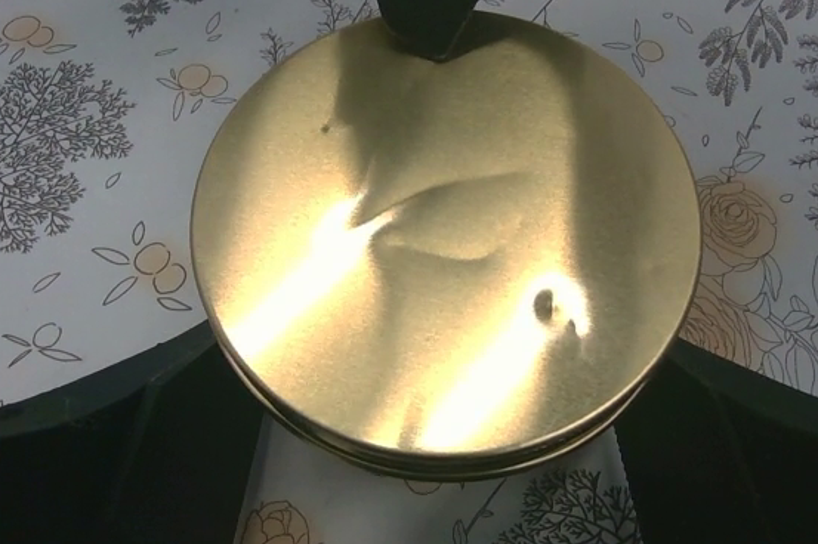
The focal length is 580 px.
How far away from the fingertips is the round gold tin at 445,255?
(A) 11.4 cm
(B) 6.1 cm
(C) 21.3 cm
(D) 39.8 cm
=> B
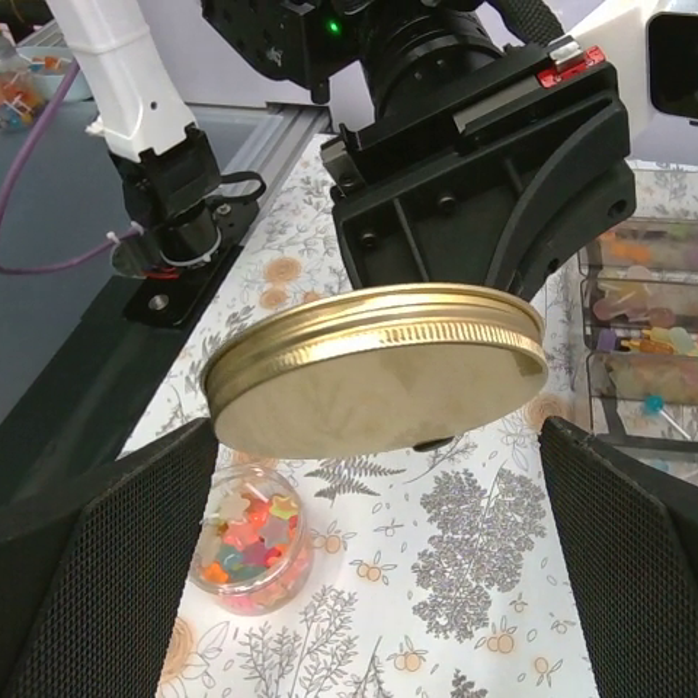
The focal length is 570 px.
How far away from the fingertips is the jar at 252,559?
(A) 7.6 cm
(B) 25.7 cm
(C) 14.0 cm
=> B
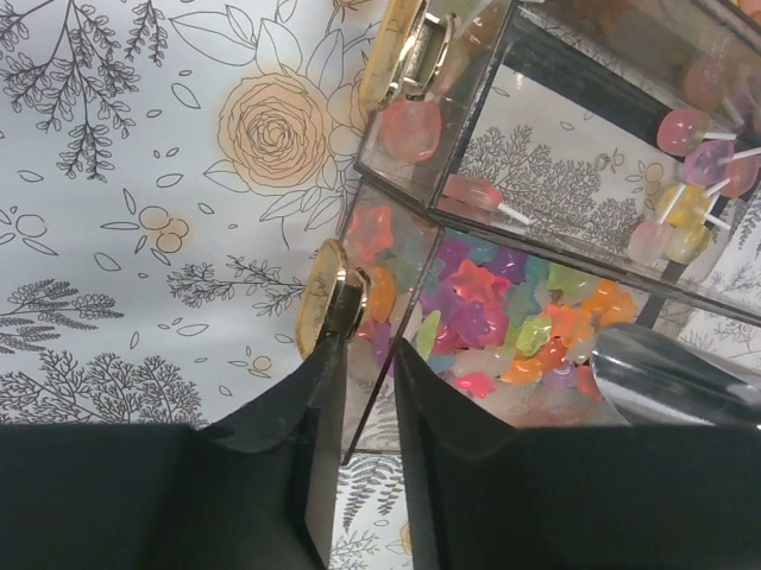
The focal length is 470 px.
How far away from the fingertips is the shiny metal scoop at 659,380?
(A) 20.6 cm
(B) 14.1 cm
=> B
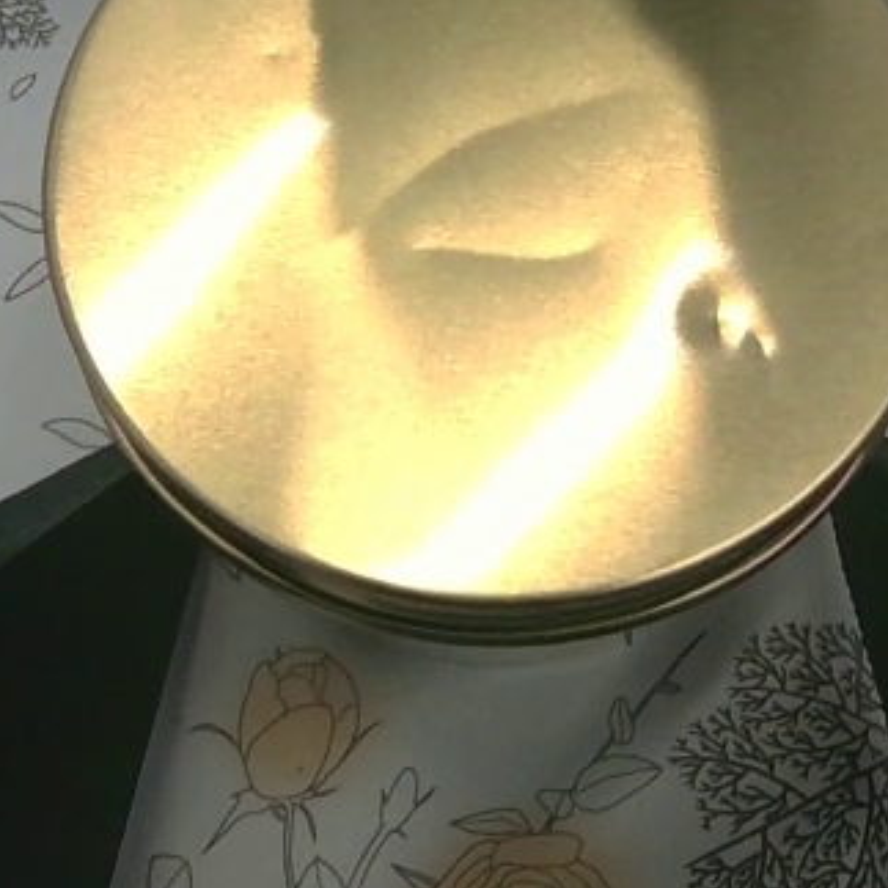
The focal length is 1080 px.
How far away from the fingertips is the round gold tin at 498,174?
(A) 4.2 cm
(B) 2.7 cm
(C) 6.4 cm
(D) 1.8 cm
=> C
